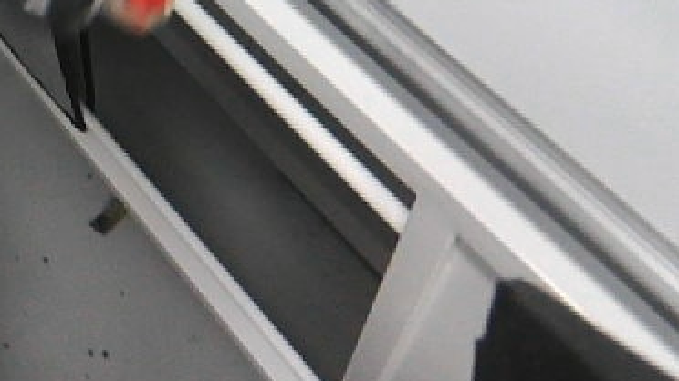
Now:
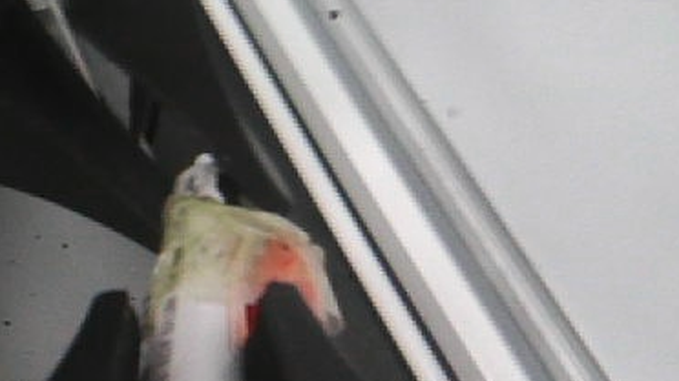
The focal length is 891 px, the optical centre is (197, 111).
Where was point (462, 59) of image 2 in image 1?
out of view
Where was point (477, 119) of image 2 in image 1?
out of view
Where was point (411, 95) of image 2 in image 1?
out of view
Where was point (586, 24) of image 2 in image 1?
out of view
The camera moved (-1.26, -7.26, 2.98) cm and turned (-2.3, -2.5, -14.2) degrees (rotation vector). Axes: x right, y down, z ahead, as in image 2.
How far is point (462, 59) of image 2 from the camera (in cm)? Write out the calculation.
Same point in image 1: out of view, so can't triangulate
Estimated depth ≈ 26.4 cm
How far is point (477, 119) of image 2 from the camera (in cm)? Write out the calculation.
Same point in image 1: out of view, so can't triangulate
Estimated depth ≈ 26.6 cm
